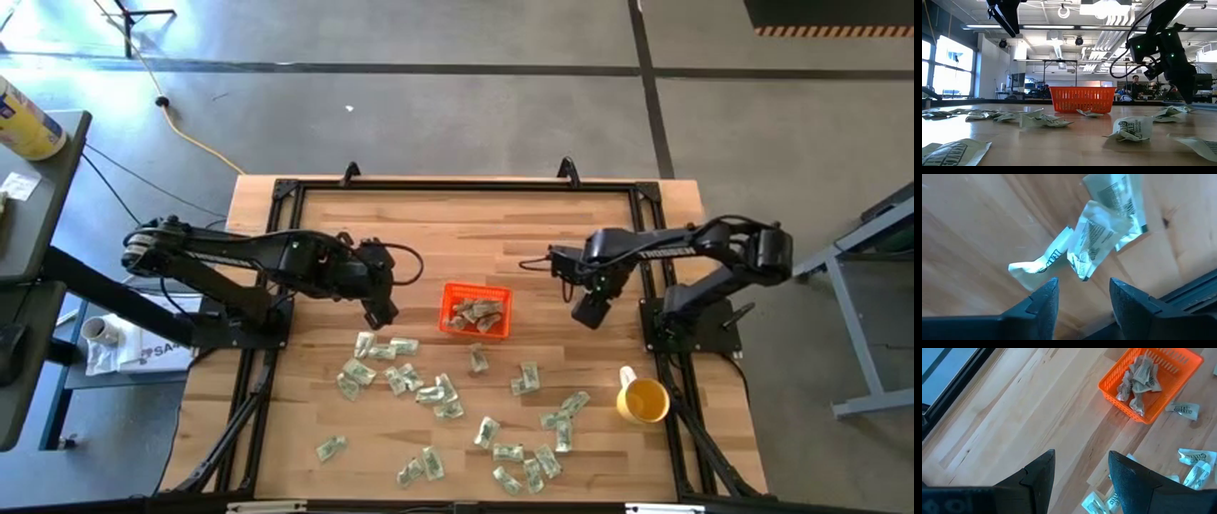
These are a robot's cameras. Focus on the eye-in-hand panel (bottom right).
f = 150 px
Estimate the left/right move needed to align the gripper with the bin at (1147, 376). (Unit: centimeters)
14.3 cm right
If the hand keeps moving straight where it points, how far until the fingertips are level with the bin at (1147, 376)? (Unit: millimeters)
about 221 mm
